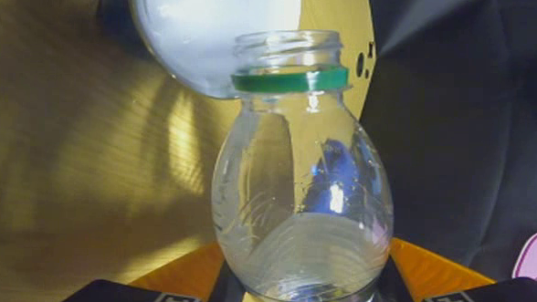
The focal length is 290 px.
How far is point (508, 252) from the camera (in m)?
0.344
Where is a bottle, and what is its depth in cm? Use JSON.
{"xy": [301, 203], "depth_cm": 8.8}
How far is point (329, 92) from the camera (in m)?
0.087
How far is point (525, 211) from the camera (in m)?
0.361
